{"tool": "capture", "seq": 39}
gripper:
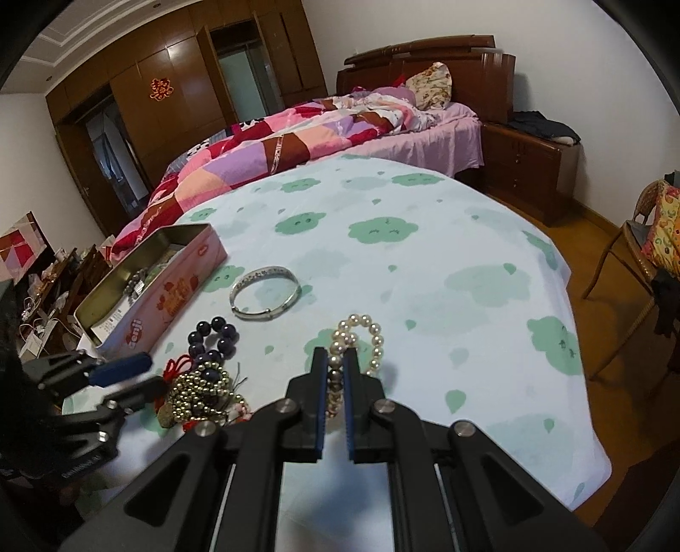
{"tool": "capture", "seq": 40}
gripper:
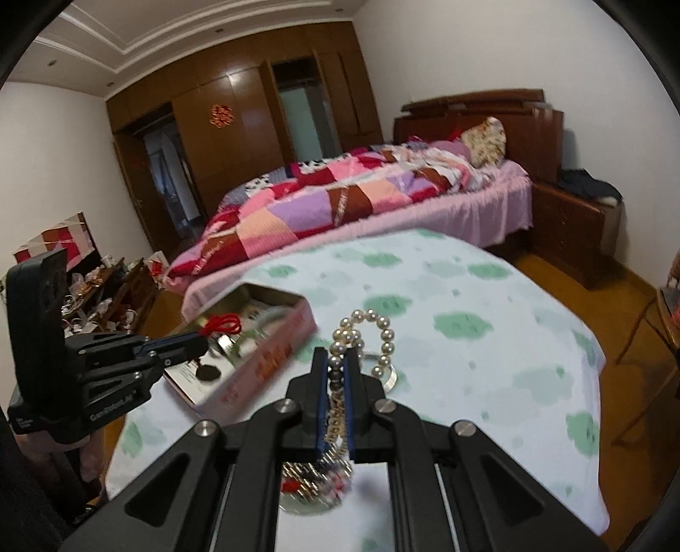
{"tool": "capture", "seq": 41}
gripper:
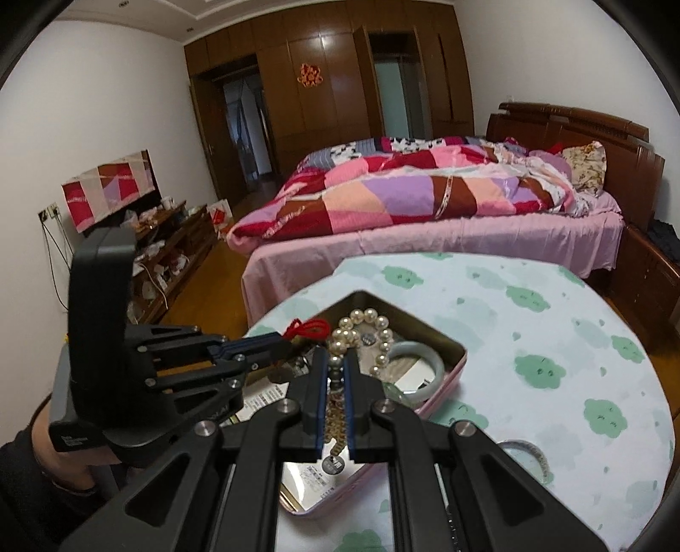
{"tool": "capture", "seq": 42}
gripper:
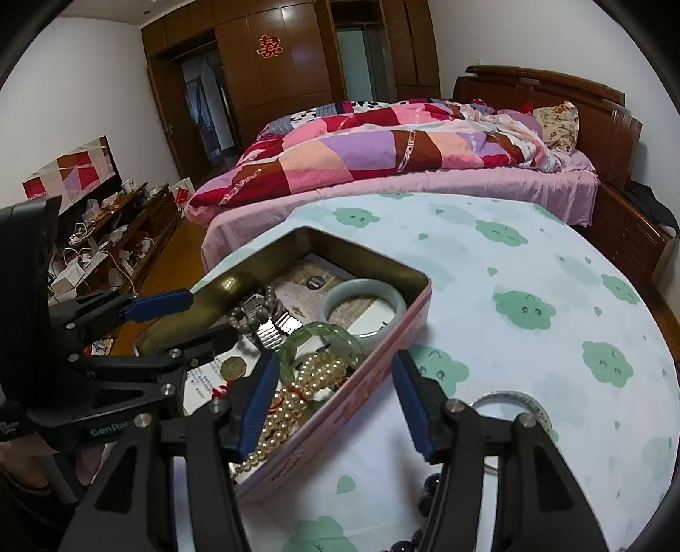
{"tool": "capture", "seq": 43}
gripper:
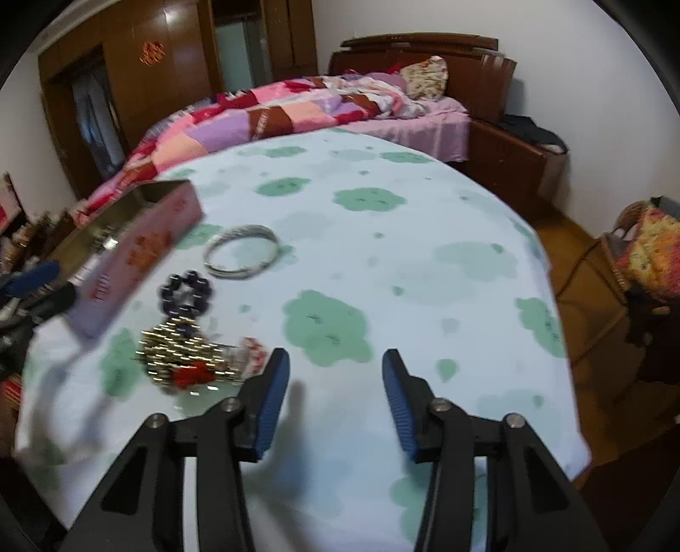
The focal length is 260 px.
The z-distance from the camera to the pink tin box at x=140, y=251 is 20 cm.
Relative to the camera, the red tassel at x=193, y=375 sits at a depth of 13 cm.
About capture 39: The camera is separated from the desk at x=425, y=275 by 20 cm.
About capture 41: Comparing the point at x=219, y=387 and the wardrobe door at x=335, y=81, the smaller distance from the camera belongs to the point at x=219, y=387.
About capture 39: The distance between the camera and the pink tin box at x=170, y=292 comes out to 24 cm.
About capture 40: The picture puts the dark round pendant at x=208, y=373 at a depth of 31 cm.
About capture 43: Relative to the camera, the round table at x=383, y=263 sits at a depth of 19 cm.
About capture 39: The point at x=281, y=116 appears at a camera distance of 117 cm.
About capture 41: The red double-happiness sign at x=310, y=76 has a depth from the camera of 232 cm.
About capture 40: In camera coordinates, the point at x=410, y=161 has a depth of 147 cm.
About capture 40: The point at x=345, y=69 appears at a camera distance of 257 cm.
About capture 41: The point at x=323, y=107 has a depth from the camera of 258 cm.
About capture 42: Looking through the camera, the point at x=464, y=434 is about 6 cm away.
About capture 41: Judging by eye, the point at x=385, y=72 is 277 cm from the camera.
